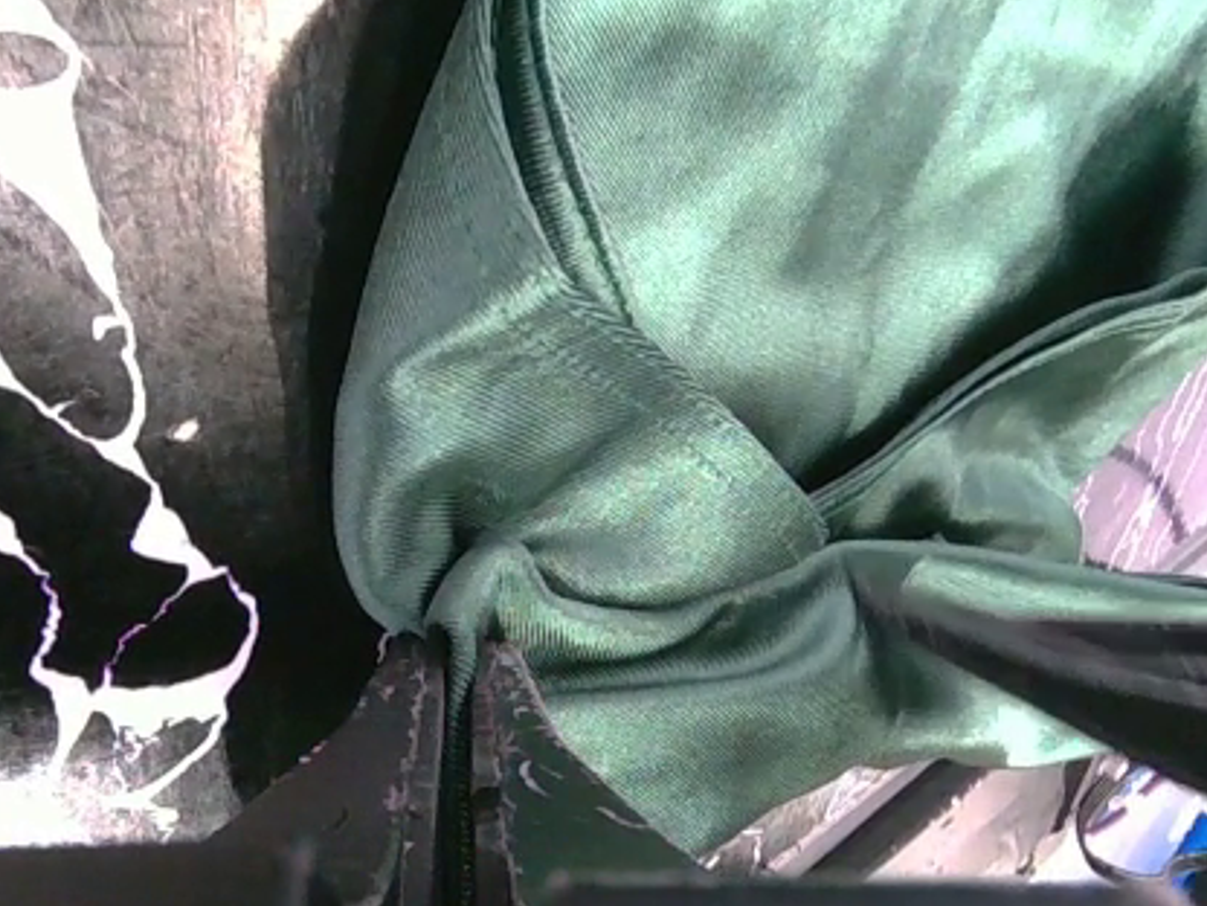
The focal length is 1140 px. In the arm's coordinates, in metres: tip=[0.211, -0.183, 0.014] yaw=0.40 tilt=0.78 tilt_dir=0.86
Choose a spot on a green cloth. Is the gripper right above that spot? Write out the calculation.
Green cloth: at (860, 149)
Going straight down, the gripper lands at: (431, 637)
Offset right in the picture ≈ 0.085 m
Offset up in the picture ≈ 0.053 m
Picture right, in the arm's axes = (cos(yaw), sin(yaw)) = (cos(0.40), sin(0.40)) = (0.921, 0.389)
Picture up, in the arm's axes = (-sin(yaw), cos(yaw)) = (-0.389, 0.921)
Move = offset right × picture right + offset up × picture up = 0.085 × (0.921, 0.389) + 0.053 × (-0.389, 0.921) = (0.058, 0.082) m
Goal = tip + move = (0.211, -0.183) + (0.058, 0.082) = (0.269, -0.101) m
Length of the move = √(0.058² + 0.082²) = 0.100 m
Lined up (within 0.02 m)? 0.100 ≥ 0.02, so no
